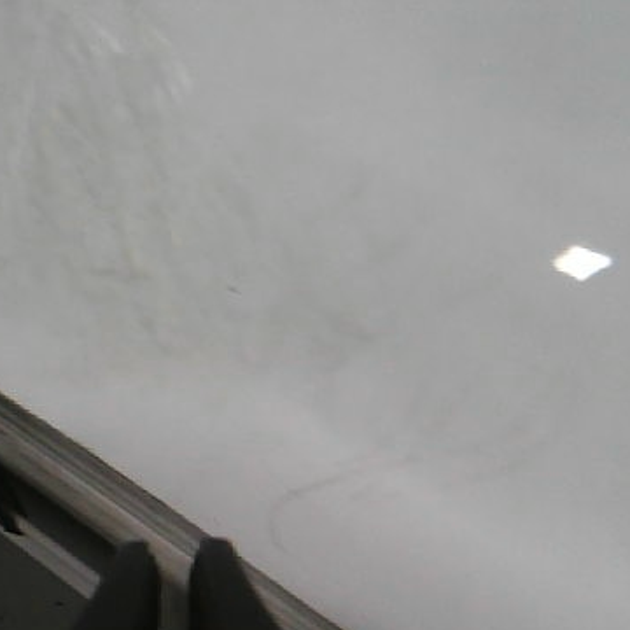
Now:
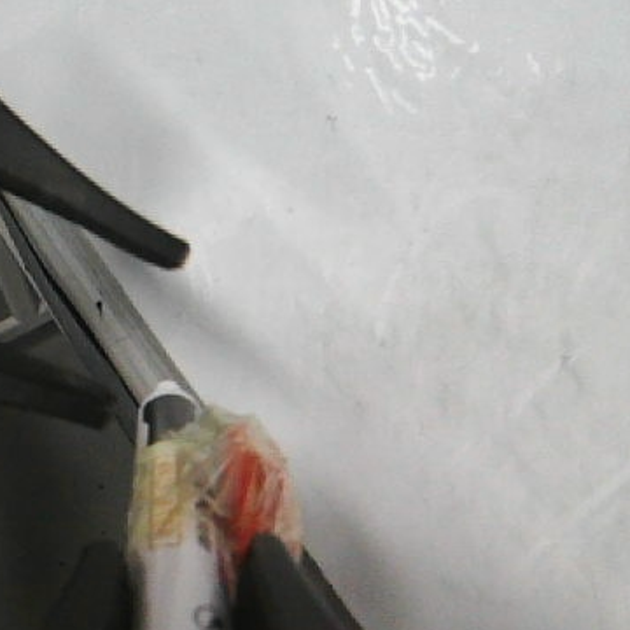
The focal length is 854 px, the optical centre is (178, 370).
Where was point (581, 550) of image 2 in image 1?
[29, 189]
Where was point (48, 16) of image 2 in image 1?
out of view
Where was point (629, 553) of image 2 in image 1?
[53, 173]
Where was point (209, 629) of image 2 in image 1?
moved
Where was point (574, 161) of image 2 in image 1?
out of view
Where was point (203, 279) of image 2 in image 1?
out of view
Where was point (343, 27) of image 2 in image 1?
out of view
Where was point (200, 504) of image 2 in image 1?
out of view
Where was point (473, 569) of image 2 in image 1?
out of view
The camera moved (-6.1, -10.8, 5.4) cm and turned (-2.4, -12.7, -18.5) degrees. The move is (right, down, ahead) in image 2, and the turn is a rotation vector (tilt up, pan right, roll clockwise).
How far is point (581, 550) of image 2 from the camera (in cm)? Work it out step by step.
In image 1: (29, 189)
Lens distortion: small
Corrected for the turn = (29, 189) rotated by (2.4, 12.7, 18.5) degrees = (287, 145)
Parallax in y = 145 − 550 = -405 px
Pixels from centre = 145 − 370 = -225 px
Depth = (focal length × move down − pixels from centre × move ahead) / parallax = (854 × (-10.8) − (-225) × 5.4) / (-405) = (-9223.2 − (-1215)) / (-405) = -8008.2 / (-405) = 19.8 cm
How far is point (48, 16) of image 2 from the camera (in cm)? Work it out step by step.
In image 1: out of view, so can't triangulate
Depth by eye ≈ 33.9 cm
